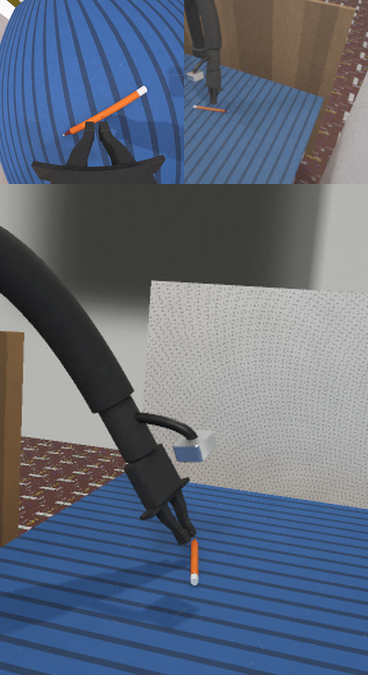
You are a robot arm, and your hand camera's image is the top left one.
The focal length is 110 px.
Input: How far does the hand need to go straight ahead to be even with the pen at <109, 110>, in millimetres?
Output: 21 millimetres
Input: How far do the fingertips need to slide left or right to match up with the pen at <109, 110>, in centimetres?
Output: 1.9 centimetres to the right
